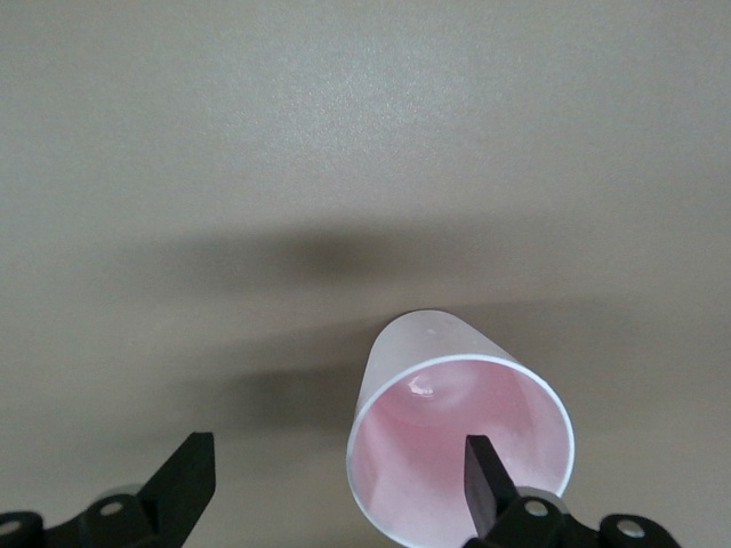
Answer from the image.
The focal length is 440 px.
point [589, 304] to the cup at [434, 377] straight line	3.4 inches
relative depth point [589, 304] wrt point [488, 491]	4.0 inches
Euclidean point [584, 289]–point [511, 47]	4.7 inches
depth to the cup at [434, 377]	8.8 inches
